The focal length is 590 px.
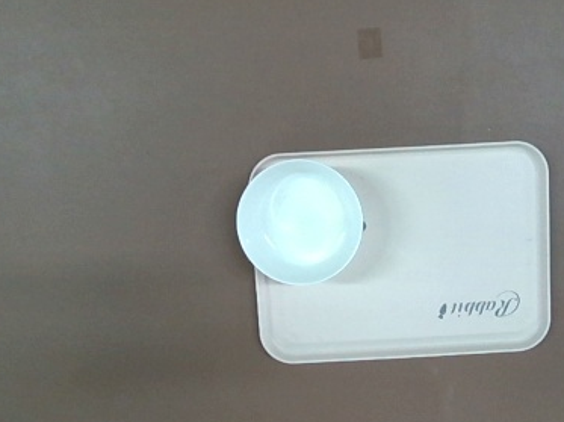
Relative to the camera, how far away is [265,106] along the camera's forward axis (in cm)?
60.5

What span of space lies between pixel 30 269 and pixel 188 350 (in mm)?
185

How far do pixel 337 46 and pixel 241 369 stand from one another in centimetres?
35.3

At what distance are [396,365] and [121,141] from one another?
1.215ft

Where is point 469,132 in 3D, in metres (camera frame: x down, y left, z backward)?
(-0.081, -0.192, -0.585)

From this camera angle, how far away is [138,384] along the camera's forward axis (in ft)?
2.114

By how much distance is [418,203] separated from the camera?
1.954 feet

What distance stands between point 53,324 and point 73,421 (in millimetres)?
109

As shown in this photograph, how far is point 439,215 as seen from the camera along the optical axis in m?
0.594

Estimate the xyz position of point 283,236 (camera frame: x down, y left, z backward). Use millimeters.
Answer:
(26, -3, -597)

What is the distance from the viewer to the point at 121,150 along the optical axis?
0.625m

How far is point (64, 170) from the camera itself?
633 millimetres

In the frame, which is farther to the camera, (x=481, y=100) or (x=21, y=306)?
(x=21, y=306)

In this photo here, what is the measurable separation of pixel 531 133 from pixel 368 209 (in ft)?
0.605

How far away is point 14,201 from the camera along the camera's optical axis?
0.642 m

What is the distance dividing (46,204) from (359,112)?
338 mm

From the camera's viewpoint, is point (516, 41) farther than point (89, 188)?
No

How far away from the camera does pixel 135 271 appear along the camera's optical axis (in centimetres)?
63.4

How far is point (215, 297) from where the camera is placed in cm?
62.8

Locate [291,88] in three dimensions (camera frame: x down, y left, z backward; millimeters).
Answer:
(-124, -11, -601)
